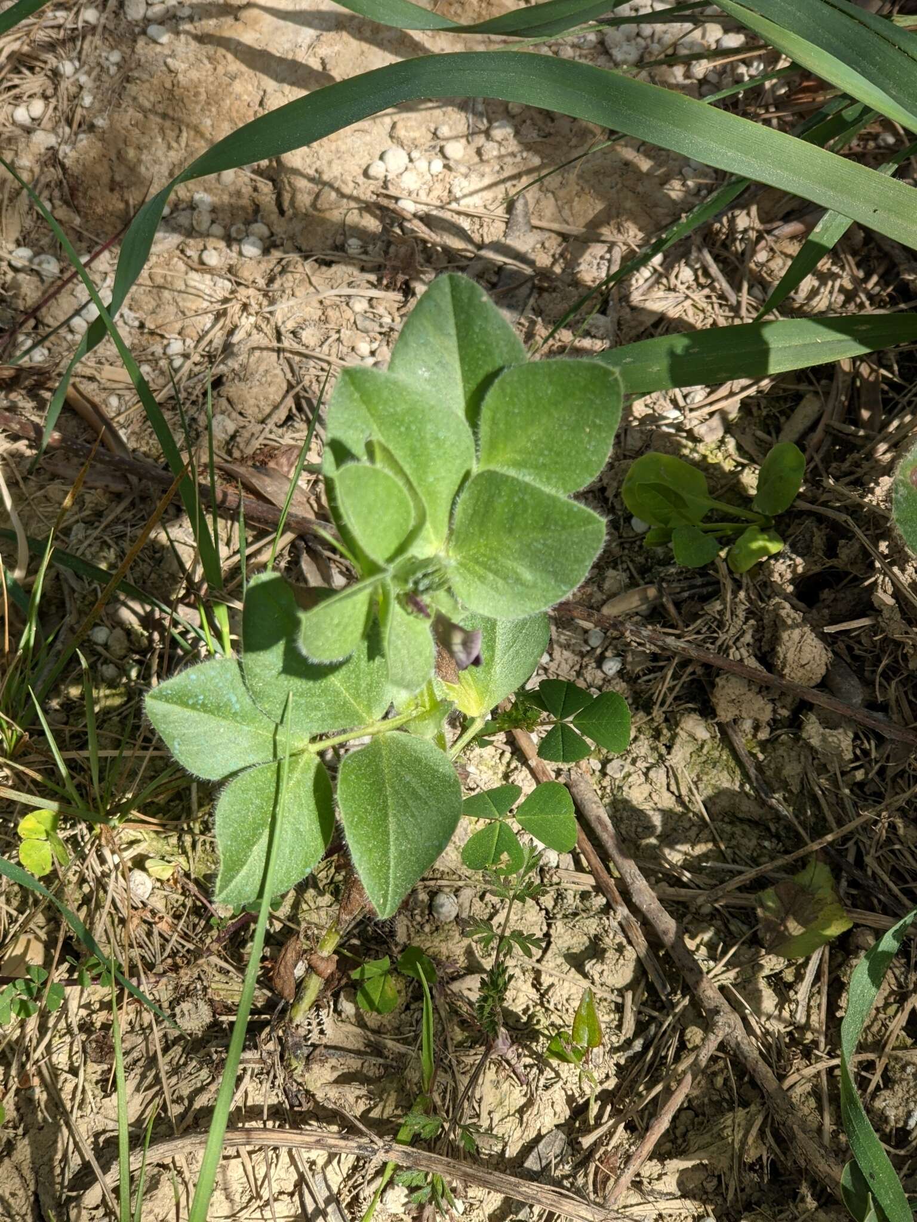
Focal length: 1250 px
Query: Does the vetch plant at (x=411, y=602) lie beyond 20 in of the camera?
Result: no
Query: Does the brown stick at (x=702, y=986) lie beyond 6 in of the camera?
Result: yes
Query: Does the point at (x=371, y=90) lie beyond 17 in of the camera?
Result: no
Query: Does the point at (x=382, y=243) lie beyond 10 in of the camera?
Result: yes
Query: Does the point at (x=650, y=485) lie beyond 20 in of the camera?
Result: no
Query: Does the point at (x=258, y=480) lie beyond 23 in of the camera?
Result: no
